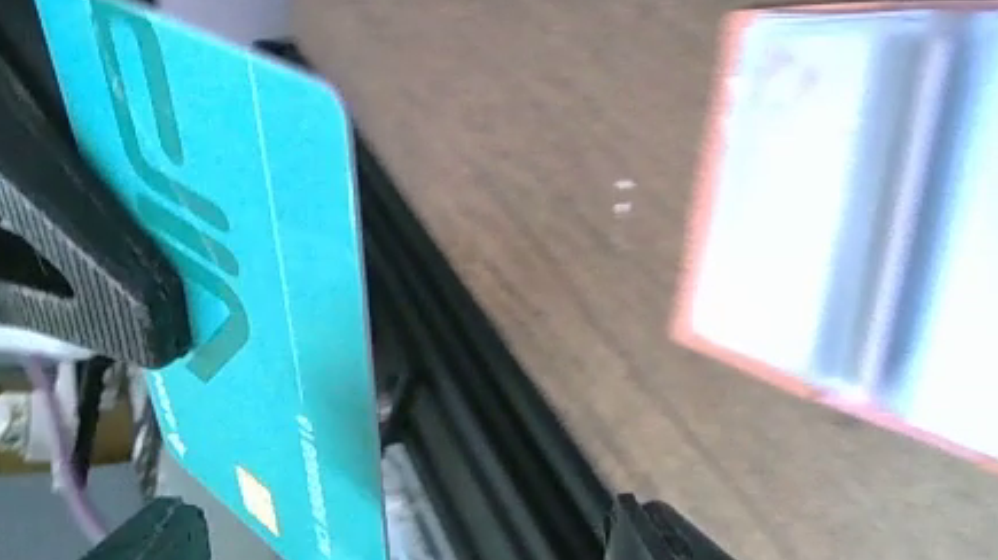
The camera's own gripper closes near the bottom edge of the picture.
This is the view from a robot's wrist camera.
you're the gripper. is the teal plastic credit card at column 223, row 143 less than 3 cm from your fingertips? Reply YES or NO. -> NO.
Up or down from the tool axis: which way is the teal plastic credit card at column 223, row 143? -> Up.
